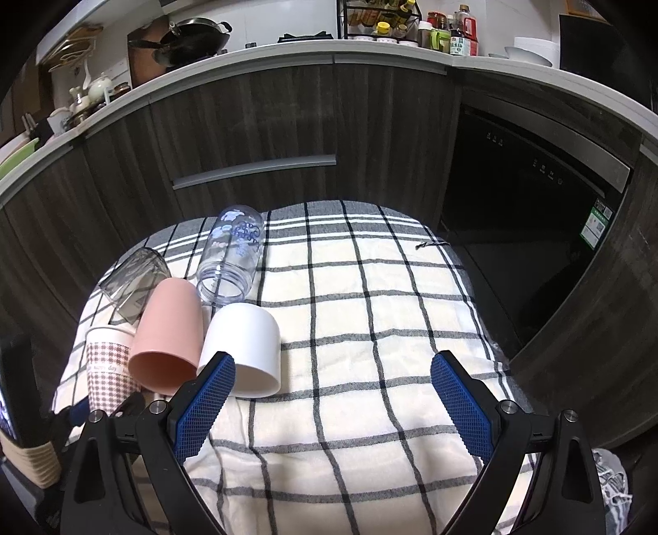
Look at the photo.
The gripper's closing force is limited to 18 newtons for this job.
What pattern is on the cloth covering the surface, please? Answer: A dark checked grid on white
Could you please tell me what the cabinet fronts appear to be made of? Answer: Dark wood or wood-look panels
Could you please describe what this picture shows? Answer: A gripper is positioned over a cloth-covered surface holding several cups and a clear container, with kitchen cabinets and a counter behind it.
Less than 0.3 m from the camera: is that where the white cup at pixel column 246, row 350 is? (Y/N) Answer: Y
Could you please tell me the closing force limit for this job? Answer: The closing force limit is 18 newtons.
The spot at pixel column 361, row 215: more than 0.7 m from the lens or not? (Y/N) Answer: N
